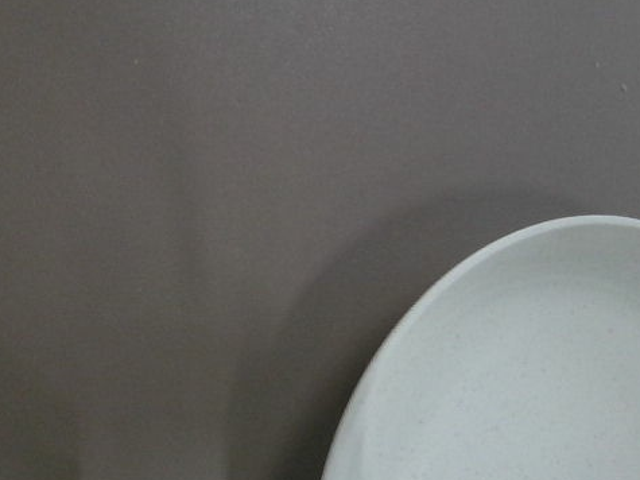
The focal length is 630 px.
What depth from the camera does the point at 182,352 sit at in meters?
0.177

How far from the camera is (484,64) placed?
0.220 meters

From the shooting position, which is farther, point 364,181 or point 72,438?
point 364,181

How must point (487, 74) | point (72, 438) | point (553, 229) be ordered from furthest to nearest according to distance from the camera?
point (487, 74) > point (553, 229) > point (72, 438)

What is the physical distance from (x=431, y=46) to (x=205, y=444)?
146 mm

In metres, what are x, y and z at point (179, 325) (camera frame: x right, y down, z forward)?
(-0.040, 0.024, 0.177)

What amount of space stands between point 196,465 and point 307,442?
0.110 ft

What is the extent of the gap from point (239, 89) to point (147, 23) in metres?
0.031

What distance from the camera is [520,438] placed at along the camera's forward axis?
20.8 cm

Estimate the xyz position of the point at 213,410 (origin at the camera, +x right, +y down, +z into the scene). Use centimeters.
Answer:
(-3.1, 4.9, 17.8)

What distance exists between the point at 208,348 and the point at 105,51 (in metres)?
0.088

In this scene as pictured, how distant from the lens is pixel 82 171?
0.562ft

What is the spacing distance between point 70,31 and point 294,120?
0.067 meters

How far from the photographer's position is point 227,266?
0.183 m

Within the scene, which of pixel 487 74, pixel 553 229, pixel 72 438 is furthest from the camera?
pixel 487 74

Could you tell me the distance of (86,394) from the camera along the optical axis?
0.548 feet

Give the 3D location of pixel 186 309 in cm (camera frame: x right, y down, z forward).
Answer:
(-3.8, 2.0, 17.8)

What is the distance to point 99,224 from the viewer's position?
0.172m

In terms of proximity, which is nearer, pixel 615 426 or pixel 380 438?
pixel 380 438

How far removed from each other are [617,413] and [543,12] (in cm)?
14.7

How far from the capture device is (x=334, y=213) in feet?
0.645

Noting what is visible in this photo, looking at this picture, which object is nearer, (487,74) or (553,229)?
(553,229)

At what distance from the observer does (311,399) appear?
0.189 m
